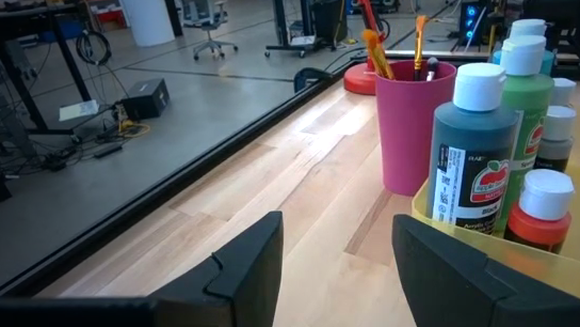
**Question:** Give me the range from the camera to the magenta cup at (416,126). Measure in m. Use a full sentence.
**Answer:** Relative to the camera, the magenta cup at (416,126) sits at a depth of 0.3 m.

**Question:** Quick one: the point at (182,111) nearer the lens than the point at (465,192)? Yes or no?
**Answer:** No.

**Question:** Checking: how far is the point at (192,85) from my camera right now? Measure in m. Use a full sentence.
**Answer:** From the viewpoint of this photo, the point at (192,85) is 3.2 m away.

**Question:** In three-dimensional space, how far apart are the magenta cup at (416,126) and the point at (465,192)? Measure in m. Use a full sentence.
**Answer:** Measured in 3D, the distance from the magenta cup at (416,126) to the point at (465,192) is 0.1 m.

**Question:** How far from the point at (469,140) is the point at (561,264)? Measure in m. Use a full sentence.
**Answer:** The point at (561,264) and the point at (469,140) sit about 0.1 m from each other.

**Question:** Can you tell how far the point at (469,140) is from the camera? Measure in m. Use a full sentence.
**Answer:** The distance from the camera to the point at (469,140) is 0.2 m.

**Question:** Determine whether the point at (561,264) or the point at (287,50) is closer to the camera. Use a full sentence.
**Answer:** Depth-wise, of the point at (561,264) and the point at (287,50), the nearer is the point at (561,264).

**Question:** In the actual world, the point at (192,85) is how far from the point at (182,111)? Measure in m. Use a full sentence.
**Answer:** Between the point at (192,85) and the point at (182,111), the distance is 0.6 m.

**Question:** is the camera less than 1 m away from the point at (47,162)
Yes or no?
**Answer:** No.

